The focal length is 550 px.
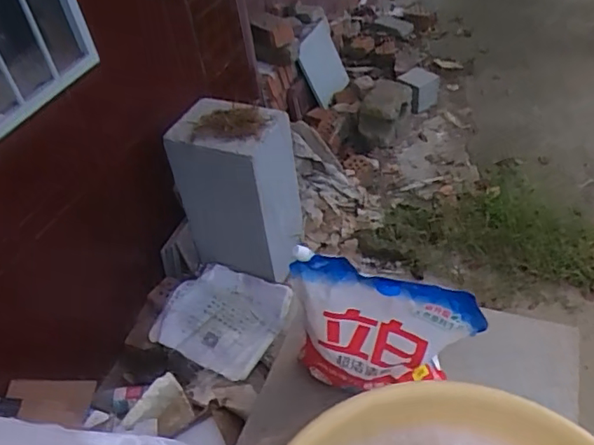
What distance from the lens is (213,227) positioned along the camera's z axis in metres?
1.72

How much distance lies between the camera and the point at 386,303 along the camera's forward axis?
967mm

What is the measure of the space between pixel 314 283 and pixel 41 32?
2.675ft

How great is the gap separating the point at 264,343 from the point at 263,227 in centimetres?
36.5

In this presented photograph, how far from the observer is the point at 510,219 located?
6.716ft

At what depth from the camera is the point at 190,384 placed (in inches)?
64.83

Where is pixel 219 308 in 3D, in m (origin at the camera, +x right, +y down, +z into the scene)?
(-0.245, 0.274, 1.757)

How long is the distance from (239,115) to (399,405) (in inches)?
40.69

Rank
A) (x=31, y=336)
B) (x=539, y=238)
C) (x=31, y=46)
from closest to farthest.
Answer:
(x=31, y=46) → (x=31, y=336) → (x=539, y=238)

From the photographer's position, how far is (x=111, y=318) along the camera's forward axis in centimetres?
173.8

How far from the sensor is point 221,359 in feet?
5.54

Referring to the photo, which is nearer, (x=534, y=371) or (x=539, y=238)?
(x=534, y=371)

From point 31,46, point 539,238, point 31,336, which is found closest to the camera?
point 31,46

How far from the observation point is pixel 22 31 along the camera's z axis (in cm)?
119.0

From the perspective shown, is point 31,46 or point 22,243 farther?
point 22,243

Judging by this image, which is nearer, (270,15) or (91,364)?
(91,364)

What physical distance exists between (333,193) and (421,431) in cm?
148.6

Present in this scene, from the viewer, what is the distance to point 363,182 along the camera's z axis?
216.1 centimetres

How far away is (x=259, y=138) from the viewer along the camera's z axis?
1.50 m

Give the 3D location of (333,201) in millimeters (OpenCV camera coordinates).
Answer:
(135, -78, 2032)

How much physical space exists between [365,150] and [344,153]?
190 millimetres

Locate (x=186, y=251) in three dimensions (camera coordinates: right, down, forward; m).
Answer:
(-0.360, 0.095, 1.810)

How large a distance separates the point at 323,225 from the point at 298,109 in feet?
2.50
